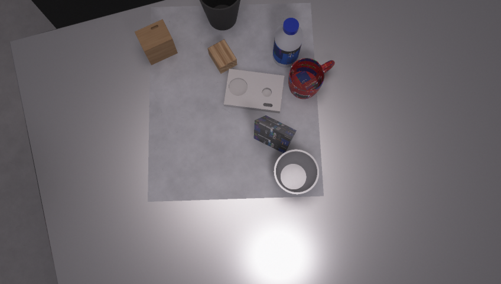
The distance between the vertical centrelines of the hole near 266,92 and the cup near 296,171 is 19 cm.
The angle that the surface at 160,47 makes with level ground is 89 degrees.
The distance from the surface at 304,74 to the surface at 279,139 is 20 cm.
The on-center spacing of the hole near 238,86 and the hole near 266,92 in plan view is 6 cm.
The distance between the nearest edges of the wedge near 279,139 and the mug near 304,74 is 6 cm.
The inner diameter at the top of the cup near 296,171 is 8 cm.
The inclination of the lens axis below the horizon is 77 degrees.
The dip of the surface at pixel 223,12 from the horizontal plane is 84 degrees.
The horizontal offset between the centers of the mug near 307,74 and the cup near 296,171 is 20 cm.
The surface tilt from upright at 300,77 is 90 degrees.
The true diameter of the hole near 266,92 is 2 cm.
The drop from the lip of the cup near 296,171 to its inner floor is 6 cm.
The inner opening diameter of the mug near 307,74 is 7 cm.
